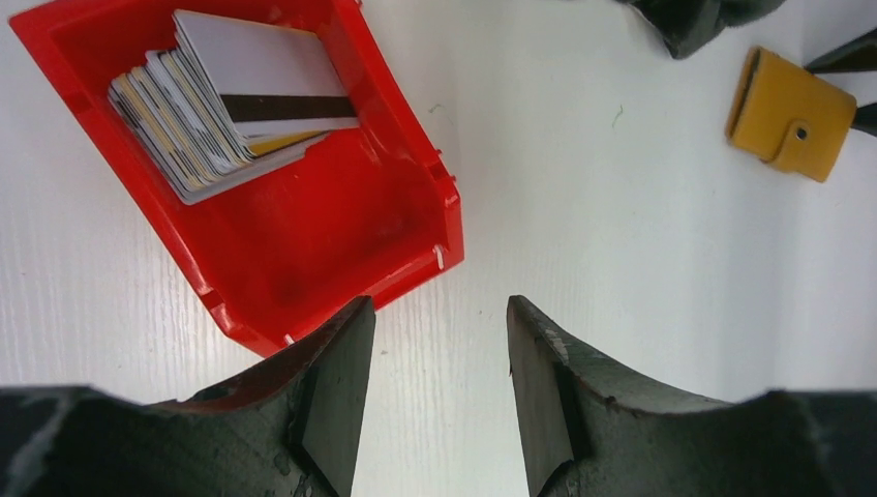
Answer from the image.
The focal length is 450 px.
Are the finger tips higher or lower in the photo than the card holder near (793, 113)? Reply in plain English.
The finger tips are lower in the photo.
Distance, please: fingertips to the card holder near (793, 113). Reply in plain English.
Straight-line range from the fingertips to the card holder: 362 mm.
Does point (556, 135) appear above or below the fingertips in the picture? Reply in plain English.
In the picture, point (556, 135) is above the fingertips.
